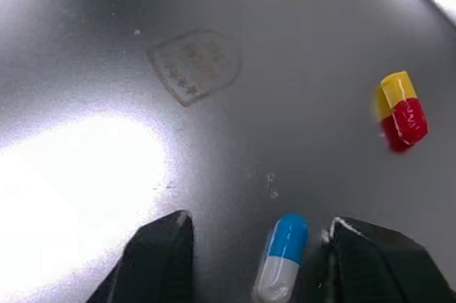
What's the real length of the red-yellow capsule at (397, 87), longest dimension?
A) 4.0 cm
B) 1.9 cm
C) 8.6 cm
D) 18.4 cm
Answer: B)
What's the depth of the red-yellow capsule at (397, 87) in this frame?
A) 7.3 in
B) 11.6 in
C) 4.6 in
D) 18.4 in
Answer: C)
